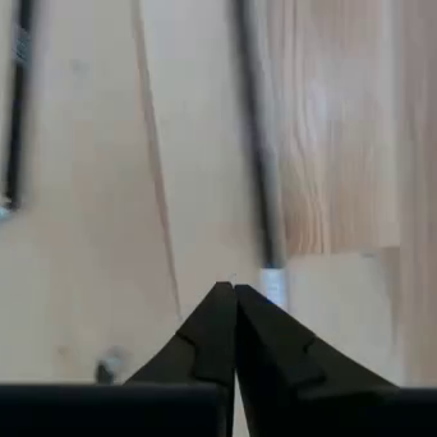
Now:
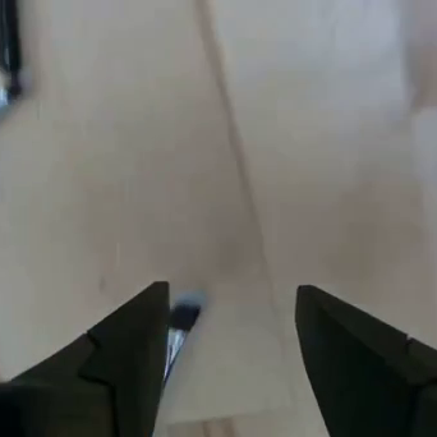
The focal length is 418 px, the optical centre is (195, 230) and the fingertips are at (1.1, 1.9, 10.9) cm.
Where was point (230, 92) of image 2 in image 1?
[169, 220]
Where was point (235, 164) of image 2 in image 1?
[167, 273]
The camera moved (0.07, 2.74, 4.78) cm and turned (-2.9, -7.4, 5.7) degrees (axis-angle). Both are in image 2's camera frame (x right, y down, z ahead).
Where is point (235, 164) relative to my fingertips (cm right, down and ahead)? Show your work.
Match in image 1: (167, 273)
Lens distortion: small
Corrected for the turn = (167, 273) rotated by (2.9, 7.4, -5.7) degrees = (224, 252)
Parallax in y = 252 - 164 = 88 px
Pixels from centre = 252 - 230 = 22 px
Depth = (focal length * move down - pixels from centre * move ahead) / parallax = (418 * 2.74 - 22 * 4.78) / 88 = (1145.32 - 105.16) / 88 = 1040.16 / 88 = 11.8 cm
Right of the camera = (x - centre x) * depth / focal length = (235 - 195) * 11.8 / 418 = 1.1 cm
Down from the camera = (y - centre y) * depth / focal length = (164 - 230) * 11.8 / 418 = -1.9 cm
Offset = (right, down, depth) - fingertips = (1.1, -1.9, 11.8) - (1.1, 1.9, 10.9) = (0.0, -3.8, 0.9) cm
Would closing now pinch that exact spot? no
